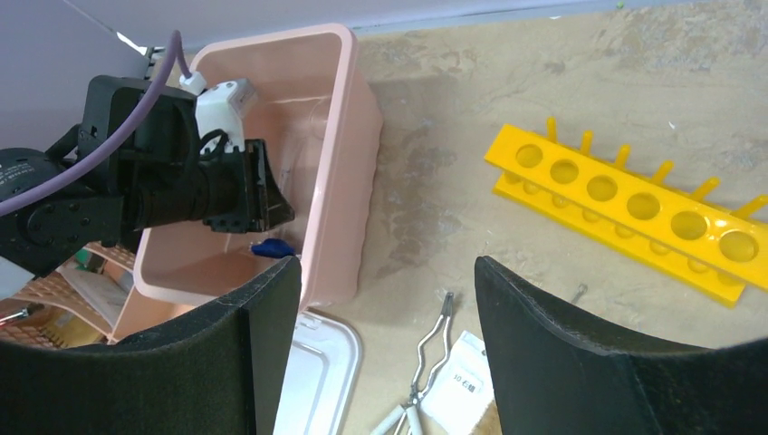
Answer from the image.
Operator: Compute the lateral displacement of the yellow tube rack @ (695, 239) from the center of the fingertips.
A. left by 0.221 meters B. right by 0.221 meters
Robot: B.
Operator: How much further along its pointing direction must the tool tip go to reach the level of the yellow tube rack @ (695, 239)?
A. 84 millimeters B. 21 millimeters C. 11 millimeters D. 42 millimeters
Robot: A.
